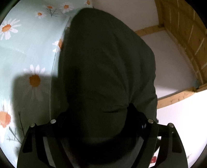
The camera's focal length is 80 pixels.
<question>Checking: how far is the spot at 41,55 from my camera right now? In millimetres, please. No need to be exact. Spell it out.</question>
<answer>Eighty-two millimetres.</answer>
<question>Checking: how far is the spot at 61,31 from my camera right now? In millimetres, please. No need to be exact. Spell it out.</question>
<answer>One hundred twenty-five millimetres.</answer>
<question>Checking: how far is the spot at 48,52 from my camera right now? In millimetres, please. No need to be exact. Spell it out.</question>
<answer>Ninety-five millimetres.</answer>
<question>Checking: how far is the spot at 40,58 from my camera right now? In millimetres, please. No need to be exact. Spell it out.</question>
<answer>Eighty-one millimetres.</answer>
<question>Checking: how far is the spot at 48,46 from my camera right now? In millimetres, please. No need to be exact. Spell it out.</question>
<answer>Ninety-four millimetres.</answer>
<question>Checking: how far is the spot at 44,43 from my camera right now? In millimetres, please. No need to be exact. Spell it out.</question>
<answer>Eighty-seven millimetres.</answer>
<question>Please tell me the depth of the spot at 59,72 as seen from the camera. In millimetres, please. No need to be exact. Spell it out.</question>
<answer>One hundred nine millimetres.</answer>
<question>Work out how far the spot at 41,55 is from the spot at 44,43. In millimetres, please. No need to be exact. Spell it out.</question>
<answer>Twenty-four millimetres.</answer>
